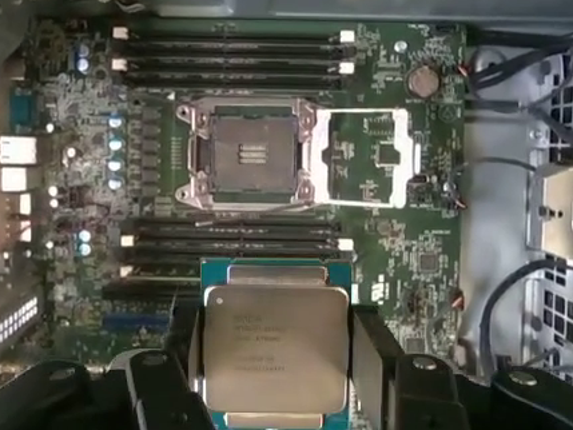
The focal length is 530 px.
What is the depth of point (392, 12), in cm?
34.2
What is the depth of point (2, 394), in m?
0.095
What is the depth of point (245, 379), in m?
0.157
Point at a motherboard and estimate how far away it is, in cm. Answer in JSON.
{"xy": [205, 136], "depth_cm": 35.7}
